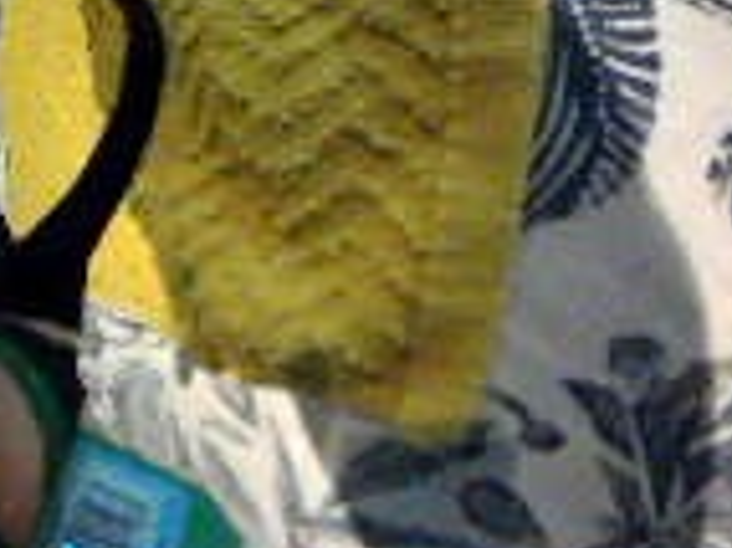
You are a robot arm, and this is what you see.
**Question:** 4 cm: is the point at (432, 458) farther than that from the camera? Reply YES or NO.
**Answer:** YES

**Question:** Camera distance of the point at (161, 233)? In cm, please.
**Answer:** 12.2

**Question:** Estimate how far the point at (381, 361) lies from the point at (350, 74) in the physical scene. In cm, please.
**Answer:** 6.3

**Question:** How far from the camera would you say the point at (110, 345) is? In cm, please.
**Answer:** 18.1

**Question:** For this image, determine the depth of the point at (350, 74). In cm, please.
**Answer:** 7.9

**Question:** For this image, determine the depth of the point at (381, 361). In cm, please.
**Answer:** 9.5

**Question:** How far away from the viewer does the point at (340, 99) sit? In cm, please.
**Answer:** 8.1

